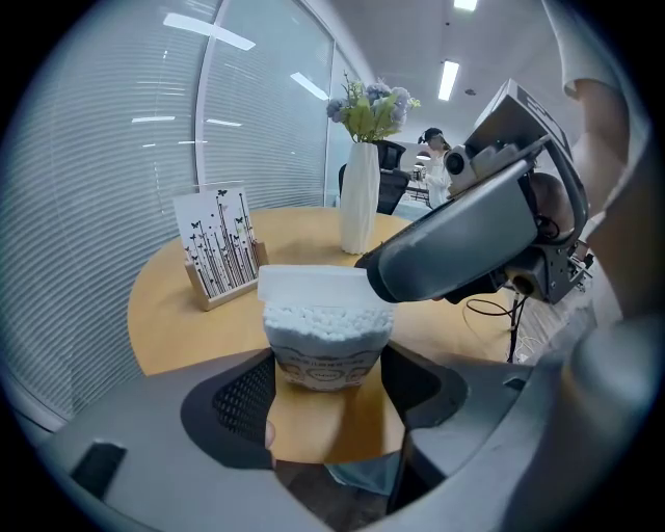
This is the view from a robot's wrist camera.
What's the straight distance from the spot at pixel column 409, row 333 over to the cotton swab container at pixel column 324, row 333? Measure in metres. 0.133 metres.
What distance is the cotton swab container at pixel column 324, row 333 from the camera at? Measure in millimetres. 62 millimetres.
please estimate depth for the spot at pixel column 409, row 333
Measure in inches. 6.0 inches.
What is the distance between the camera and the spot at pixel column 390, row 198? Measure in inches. 40.9 inches.
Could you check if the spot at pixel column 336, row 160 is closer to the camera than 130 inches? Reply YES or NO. YES.
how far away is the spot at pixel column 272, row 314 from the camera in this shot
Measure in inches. 2.6 inches.
